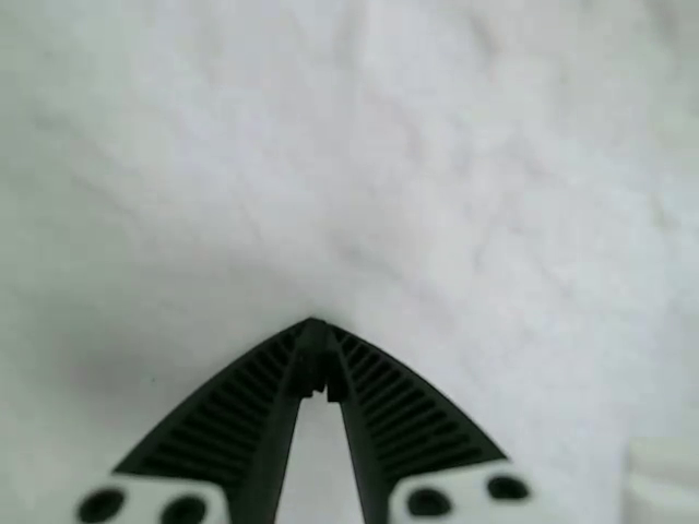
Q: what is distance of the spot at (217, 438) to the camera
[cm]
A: 8.7 centimetres.
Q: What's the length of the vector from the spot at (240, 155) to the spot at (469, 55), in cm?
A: That's roughly 4.9 centimetres.
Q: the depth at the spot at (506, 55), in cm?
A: Close to 9.4 centimetres.
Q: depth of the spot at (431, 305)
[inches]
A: The depth is 4.3 inches.
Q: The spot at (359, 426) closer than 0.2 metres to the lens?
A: yes
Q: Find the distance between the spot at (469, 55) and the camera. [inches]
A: The camera is 3.7 inches from the spot at (469, 55).
